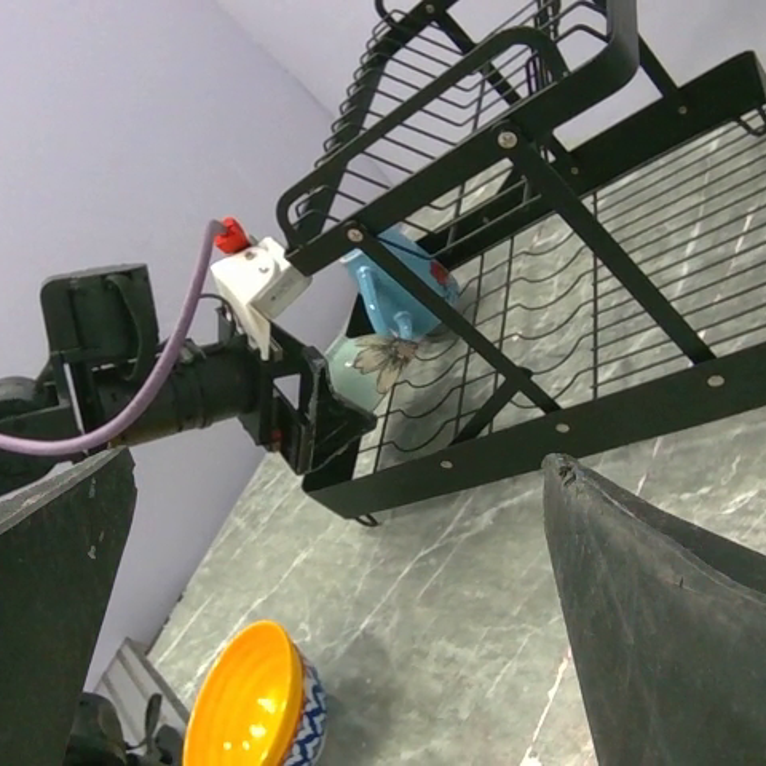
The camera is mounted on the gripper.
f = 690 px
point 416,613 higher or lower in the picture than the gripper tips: lower
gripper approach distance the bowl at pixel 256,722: 5.4cm
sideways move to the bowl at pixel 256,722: 7.2cm left
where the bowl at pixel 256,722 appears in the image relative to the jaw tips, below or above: below
